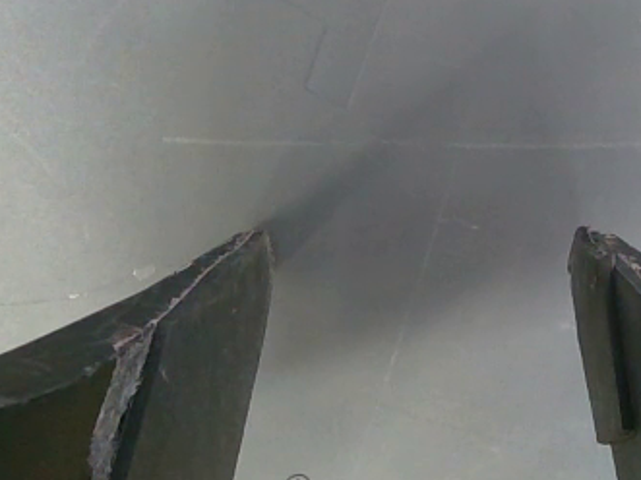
Query: Which is nearer in depth, pixel [628, 467] or pixel [26, 225]?
Result: Pixel [628, 467]
Query: What's the z-distance of pixel [347, 240] from the camera? A rough figure will do.
Result: Roughly 0.16m
Query: Estimate the distance that separates pixel [26, 225] and pixel [457, 190]. A rough figure will do.
Result: Roughly 0.08m
Query: Give the 3D distance separating pixel [183, 64] and pixel [475, 438]. A rough figure will do.
Result: Roughly 0.11m
